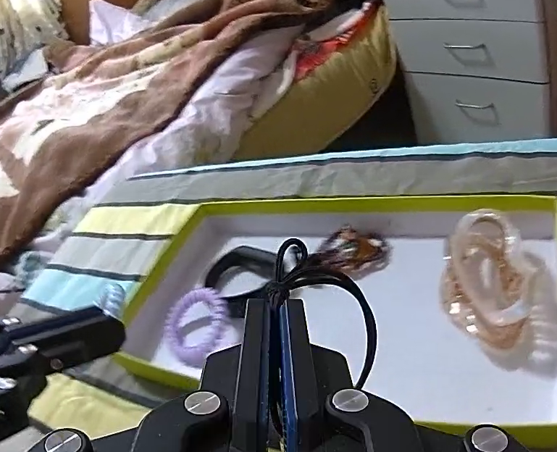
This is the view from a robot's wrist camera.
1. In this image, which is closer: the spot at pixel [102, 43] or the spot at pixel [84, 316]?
the spot at pixel [84, 316]
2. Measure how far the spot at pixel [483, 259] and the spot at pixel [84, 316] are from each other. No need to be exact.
205 mm
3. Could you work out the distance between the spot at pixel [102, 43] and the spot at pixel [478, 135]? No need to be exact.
1632 mm
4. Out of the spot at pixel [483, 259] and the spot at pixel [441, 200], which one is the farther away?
the spot at pixel [441, 200]
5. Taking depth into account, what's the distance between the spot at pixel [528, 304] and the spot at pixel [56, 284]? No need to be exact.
406 mm
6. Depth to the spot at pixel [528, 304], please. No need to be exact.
189 mm
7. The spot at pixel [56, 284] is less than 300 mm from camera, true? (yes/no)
no
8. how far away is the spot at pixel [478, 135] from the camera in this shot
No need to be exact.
1000 mm
